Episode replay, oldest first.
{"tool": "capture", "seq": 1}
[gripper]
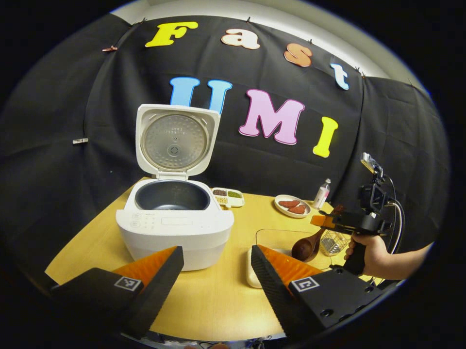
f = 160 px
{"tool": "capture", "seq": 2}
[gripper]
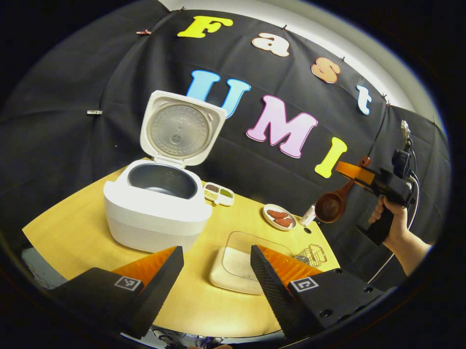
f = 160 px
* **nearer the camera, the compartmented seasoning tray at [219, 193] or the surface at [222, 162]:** the compartmented seasoning tray at [219, 193]
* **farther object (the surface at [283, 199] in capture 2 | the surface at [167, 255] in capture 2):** the surface at [283, 199] in capture 2
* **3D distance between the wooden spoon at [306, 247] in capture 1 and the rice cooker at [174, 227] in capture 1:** 34.4 cm
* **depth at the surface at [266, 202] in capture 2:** 96.4 cm
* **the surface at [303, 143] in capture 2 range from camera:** 82.4 cm
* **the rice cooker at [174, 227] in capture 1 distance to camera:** 22.5 cm
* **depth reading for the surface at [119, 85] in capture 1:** 56.9 cm
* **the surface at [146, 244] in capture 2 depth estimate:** 26.6 cm
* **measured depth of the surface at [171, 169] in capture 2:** 49.3 cm
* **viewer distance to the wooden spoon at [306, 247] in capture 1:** 34.3 cm
